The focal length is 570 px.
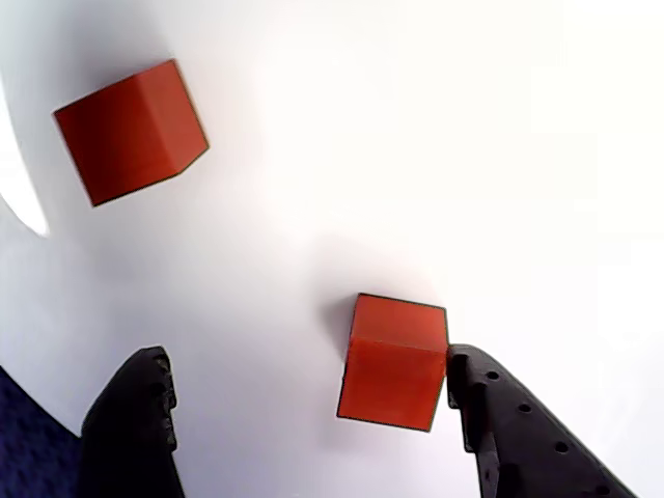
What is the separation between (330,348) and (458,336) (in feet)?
0.109

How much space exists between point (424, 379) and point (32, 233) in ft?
0.387

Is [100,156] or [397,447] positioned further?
[397,447]

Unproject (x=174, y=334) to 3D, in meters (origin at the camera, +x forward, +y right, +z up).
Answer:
(0.150, -0.056, -0.025)

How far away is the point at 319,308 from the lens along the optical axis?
0.472 feet

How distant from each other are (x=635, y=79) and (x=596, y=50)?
0.012 m

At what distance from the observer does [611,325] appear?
0.456 ft

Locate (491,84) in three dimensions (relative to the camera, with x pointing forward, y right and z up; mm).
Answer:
(120, 26, 36)

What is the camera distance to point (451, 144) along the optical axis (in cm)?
12.6

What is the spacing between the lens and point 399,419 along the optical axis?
0.409 feet

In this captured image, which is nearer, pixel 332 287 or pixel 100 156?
pixel 100 156

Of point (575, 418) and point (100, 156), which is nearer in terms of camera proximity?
point (100, 156)

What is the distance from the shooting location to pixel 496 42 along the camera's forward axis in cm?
11.7

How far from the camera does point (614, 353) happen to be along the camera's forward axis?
0.142m

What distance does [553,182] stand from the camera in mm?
127

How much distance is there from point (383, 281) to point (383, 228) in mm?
14

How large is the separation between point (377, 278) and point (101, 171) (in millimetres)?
71

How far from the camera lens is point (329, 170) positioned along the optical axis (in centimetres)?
13.1

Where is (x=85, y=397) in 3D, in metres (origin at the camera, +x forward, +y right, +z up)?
(0.163, -0.098, -0.052)

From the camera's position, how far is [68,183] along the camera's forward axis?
0.441 feet

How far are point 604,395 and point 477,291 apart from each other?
5.3cm
